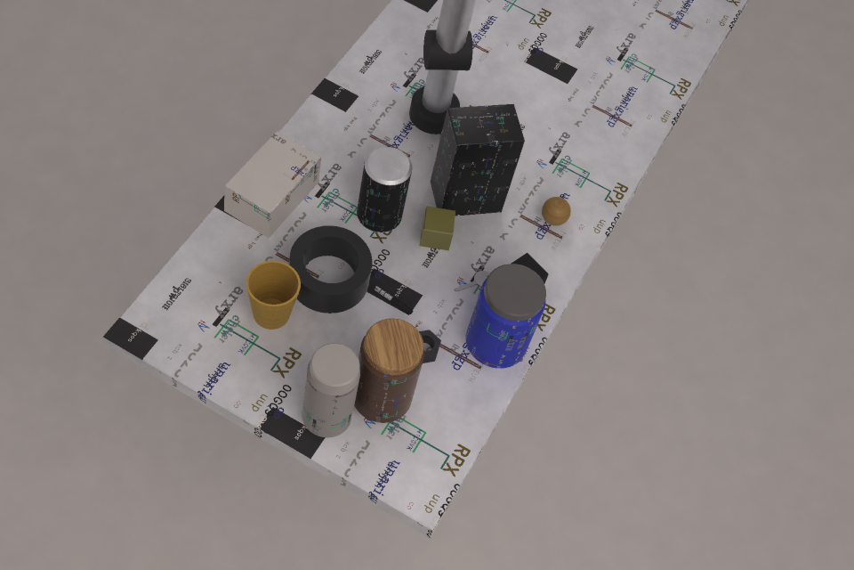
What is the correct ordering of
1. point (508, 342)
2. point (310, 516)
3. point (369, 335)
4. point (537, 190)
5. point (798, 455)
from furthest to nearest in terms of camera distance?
point (798, 455), point (310, 516), point (537, 190), point (508, 342), point (369, 335)

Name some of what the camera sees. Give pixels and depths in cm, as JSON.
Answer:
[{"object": "cube", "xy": [437, 228], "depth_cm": 174.5}, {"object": "box", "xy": [271, 183], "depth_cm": 172.3}]

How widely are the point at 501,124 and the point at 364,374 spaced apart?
41.0 centimetres

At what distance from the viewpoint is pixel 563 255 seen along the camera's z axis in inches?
71.04

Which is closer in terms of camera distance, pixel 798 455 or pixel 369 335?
pixel 369 335

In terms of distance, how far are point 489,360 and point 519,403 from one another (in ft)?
2.59

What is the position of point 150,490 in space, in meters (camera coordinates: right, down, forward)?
(-0.500, 0.371, 2.238)

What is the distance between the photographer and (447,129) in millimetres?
1709

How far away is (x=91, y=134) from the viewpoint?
264.1 cm

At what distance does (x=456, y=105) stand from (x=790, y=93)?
140.5cm

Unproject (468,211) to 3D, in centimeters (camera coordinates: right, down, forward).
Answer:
(6.1, -10.7, 181.0)

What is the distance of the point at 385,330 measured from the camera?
5.003 feet

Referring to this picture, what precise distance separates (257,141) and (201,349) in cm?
112.9

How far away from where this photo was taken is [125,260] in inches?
97.91

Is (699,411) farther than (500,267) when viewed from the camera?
Yes

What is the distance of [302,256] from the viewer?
1.68 metres

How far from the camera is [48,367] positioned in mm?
2339

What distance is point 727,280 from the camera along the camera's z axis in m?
2.67
